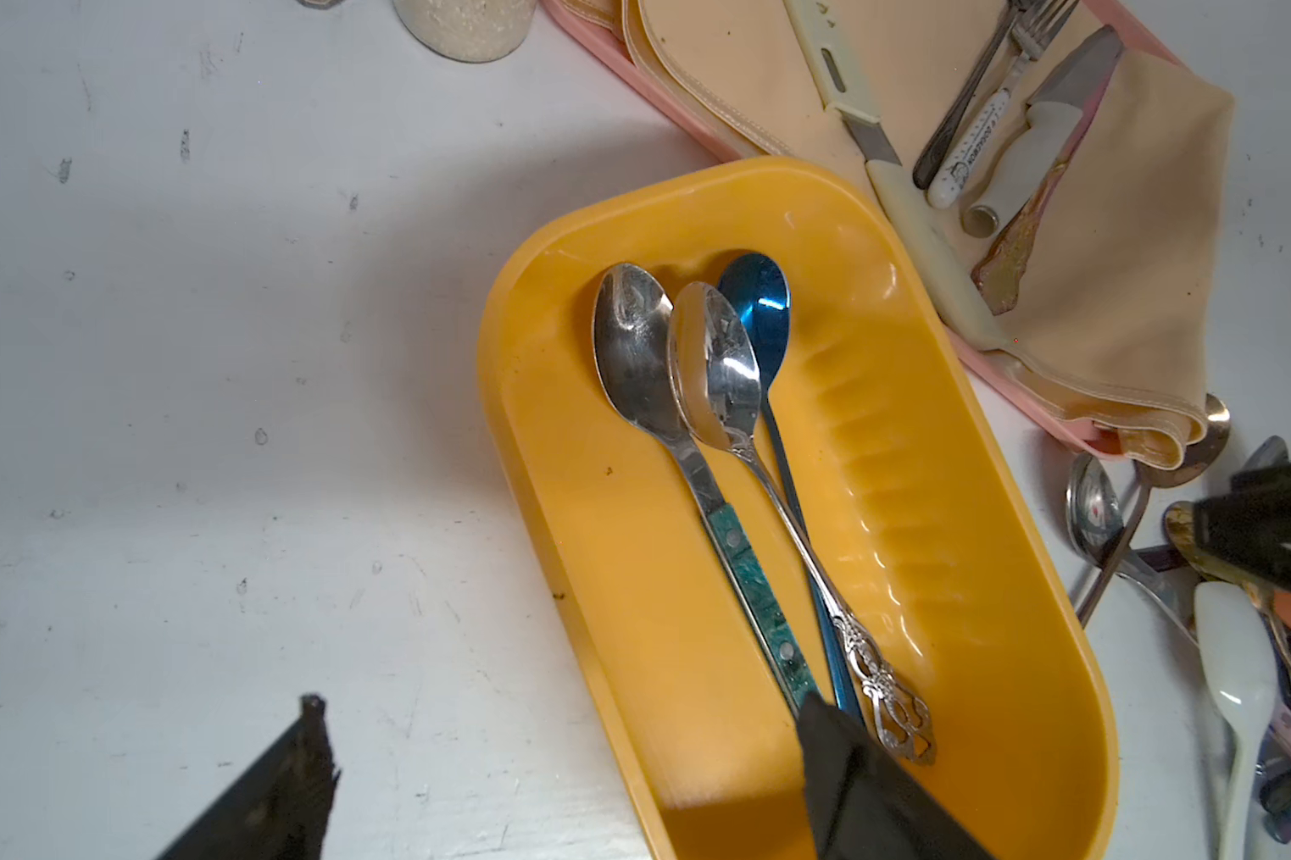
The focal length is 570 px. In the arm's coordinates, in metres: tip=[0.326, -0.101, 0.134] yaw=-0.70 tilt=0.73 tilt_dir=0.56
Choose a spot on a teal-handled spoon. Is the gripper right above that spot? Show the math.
Teal-handled spoon: pixel (632, 352)
Spot straight below the gripper: (477, 629)
Gap right in the picture ~ 0.051 m
Gap up in the picture ~ 0.094 m
Picture right, in the arm's axes = (cos(yaw), sin(yaw)) = (cos(-0.70), sin(-0.70)) = (0.765, -0.644)
Picture up, in the arm's axes = (-sin(yaw), cos(yaw)) = (0.644, 0.765)
Move = gap right * picture right + gap up * picture up = 0.051 * (0.765, -0.644) + 0.094 * (0.644, 0.765) = (0.100, 0.039) m
Goal = tip + move = (0.326, -0.101) + (0.100, 0.039) = (0.426, -0.062) m
Length of the move = sqrt(0.100**2 + 0.039**2) = 0.107 m
Lined up (within 0.02 m)? 0.107 >= 0.02, so no
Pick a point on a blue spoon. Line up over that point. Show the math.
Blue spoon: pixel (761, 298)
Spot straight below the gripper: (477, 629)
Gap right in the picture ~ 0.103 m
Gap up in the picture ~ 0.117 m
Picture right, in the arm's axes = (cos(yaw), sin(yaw)) = (cos(-0.70), sin(-0.70)) = (0.765, -0.644)
Picture up, in the arm's axes = (-sin(yaw), cos(yaw)) = (0.644, 0.765)
Move = gap right * picture right + gap up * picture up = 0.103 * (0.765, -0.644) + 0.117 * (0.644, 0.765) = (0.154, 0.023) m
Goal = tip + move = (0.326, -0.101) + (0.154, 0.023) = (0.480, -0.078) m
Length of the move = sqrt(0.154**2 + 0.023**2) = 0.156 m
Lined up before the move (within 0.02 m)? 0.156 >= 0.02, so no
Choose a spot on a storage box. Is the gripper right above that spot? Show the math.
Storage box: pixel (901, 483)
Spot straight below the gripper: (477, 629)
Gap right in the picture ~ 0.169 m
Gap up in the picture ~ 0.051 m
Picture right, in the arm's axes = (cos(yaw), sin(yaw)) = (cos(-0.70), sin(-0.70)) = (0.765, -0.644)
Picture up, in the arm's axes = (-sin(yaw), cos(yaw)) = (0.644, 0.765)
Move = gap right * picture right + gap up * picture up = 0.169 * (0.765, -0.644) + 0.051 * (0.644, 0.765) = (0.162, -0.070) m
Goal = tip + move = (0.326, -0.101) + (0.162, -0.070) = (0.488, -0.171) m
Length of the move = sqrt(0.162**2 + (-0.070)**2) = 0.176 m
Lined up (within 0.02 m)? 0.176 >= 0.02, so no
